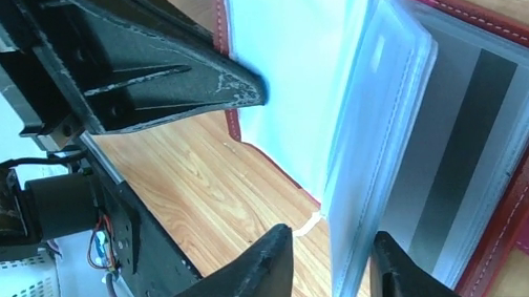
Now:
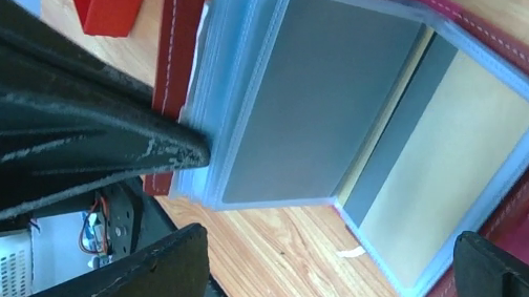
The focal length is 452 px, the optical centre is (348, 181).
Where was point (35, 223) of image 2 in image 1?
[57, 250]
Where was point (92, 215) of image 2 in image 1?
[99, 234]
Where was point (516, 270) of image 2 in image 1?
on the gripper
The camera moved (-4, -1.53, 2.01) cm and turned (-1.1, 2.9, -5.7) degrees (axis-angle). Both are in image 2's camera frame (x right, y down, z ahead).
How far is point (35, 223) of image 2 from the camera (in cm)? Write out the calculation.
In image 1: (57, 250)
Lens distortion: small
With the camera's turn undone = (57, 250) rotated by (1.1, -2.9, 5.7) degrees = (19, 212)
Shift in x = 19 - 35 = -16 px
Pixels from centre = 19 - 348 = -329 px
Depth = (focal length × move right - pixels from centre × move ahead) / shift = (452 × (-4) - (-329) × 2.01) / (-16) = (-1808 - (-661.29)) / (-16) = -1146.71 / (-16) = 71.7 cm
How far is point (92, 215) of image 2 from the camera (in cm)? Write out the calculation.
In image 1: (99, 234)
Lens distortion: small
With the camera's turn undone = (99, 234) rotated by (1.1, -2.9, 5.7) degrees = (65, 200)
Shift in x = 65 - 92 = -27 px
Pixels from centre = 65 - 348 = -283 px
Depth = (focal length × move right - pixels from centre × move ahead) / shift = (452 × (-4) - (-283) × 2.01) / (-27) = (-1808 - (-568.83)) / (-27) = -1239.17 / (-27) = 45.9 cm
